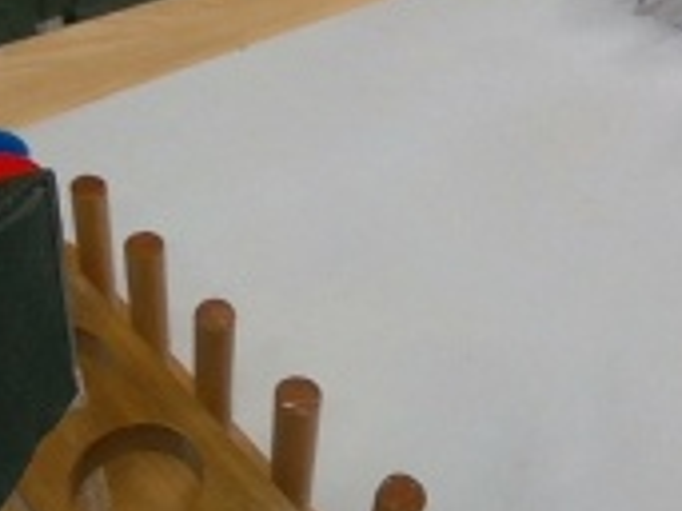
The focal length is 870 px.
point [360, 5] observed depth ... 51.3 cm
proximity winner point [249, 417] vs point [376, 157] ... Point [249, 417]
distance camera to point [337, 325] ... 30.2 cm
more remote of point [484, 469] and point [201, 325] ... Point [484, 469]
